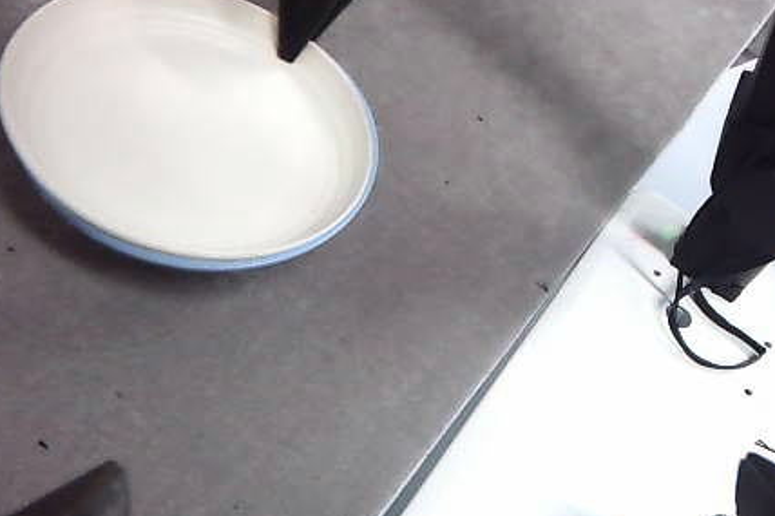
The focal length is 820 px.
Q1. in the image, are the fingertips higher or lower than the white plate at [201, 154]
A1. Lower

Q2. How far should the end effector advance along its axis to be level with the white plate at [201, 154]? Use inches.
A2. 16.2 inches

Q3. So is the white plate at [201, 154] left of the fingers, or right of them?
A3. Left

